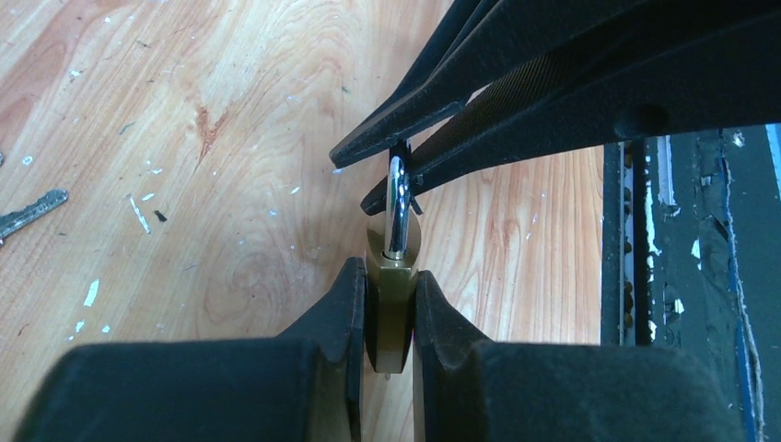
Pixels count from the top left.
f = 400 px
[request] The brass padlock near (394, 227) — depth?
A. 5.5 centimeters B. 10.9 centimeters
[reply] B
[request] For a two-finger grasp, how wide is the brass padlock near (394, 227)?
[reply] 1.4 centimeters.
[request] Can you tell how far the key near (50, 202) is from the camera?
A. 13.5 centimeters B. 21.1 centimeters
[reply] A
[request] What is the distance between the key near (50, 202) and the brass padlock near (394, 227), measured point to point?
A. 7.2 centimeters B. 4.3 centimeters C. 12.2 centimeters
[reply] C
